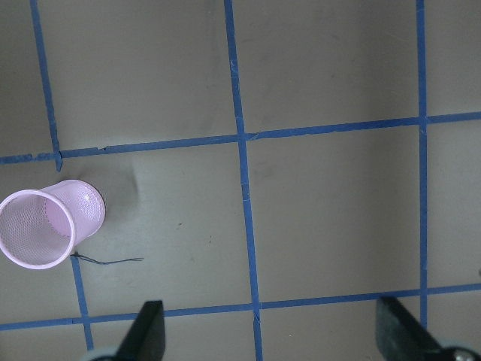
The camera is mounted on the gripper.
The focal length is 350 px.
> I need the approach-axis distance from the fingertips to the cup @ (45, 226).
about 30 cm
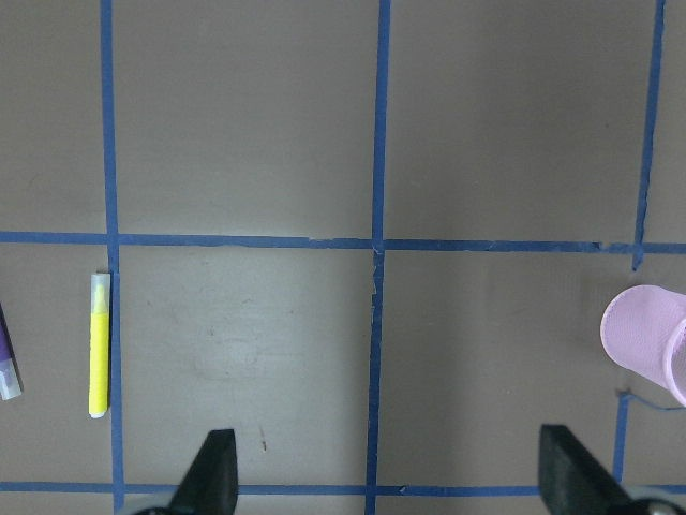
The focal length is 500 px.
> I need the approach-axis distance from the fingertips to the cup @ (647, 342).
about 24 cm
